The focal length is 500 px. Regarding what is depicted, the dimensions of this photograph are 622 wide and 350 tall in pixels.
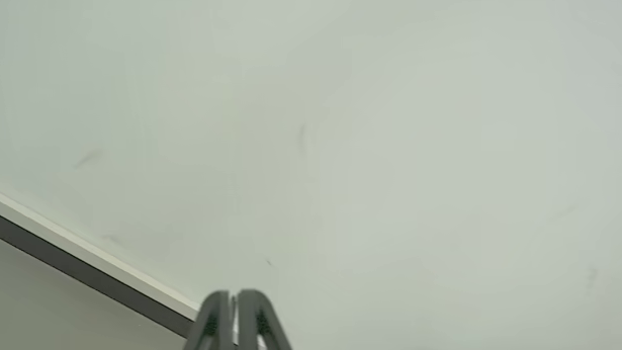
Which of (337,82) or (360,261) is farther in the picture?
(360,261)

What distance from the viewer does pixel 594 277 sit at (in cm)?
70.6

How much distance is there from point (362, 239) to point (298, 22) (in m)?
0.281

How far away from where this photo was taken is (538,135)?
0.622 meters

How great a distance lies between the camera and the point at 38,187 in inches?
24.62

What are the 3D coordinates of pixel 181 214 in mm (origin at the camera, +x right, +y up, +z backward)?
(-173, -51, -649)

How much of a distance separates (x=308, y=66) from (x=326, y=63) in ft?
0.061

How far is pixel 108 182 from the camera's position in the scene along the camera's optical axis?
2.055ft

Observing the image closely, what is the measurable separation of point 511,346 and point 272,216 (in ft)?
1.358

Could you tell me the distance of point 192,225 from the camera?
656 millimetres

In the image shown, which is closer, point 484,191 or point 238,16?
point 238,16

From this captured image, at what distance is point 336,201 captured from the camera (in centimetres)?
64.8

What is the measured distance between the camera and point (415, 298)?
71.5 cm

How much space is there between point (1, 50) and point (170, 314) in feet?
1.378

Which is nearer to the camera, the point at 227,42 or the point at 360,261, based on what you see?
the point at 227,42

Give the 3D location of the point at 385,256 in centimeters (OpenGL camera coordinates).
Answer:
(9.9, -11.0, -68.5)

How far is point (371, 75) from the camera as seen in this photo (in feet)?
1.926

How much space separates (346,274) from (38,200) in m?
0.440

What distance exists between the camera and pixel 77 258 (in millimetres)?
662

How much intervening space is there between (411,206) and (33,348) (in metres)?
0.514

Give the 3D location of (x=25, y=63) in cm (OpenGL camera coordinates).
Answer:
(-33.3, 13.5, -56.1)
